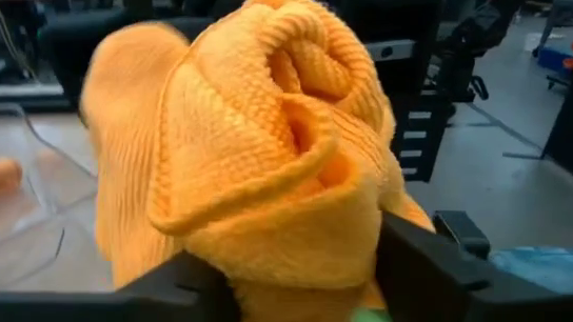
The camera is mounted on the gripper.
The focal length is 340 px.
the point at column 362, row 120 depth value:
4 inches
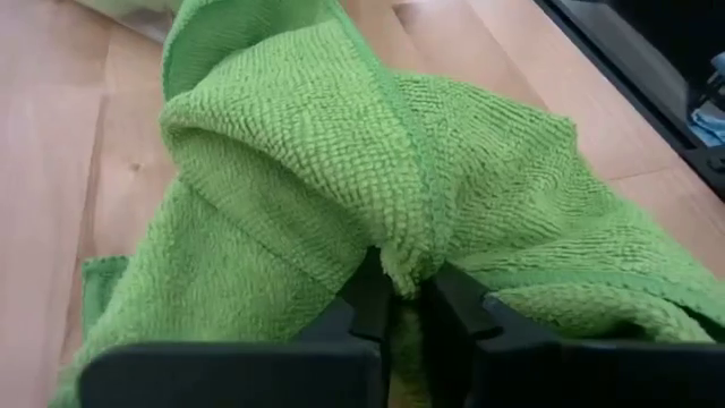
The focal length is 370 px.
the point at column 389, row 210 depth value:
3 inches
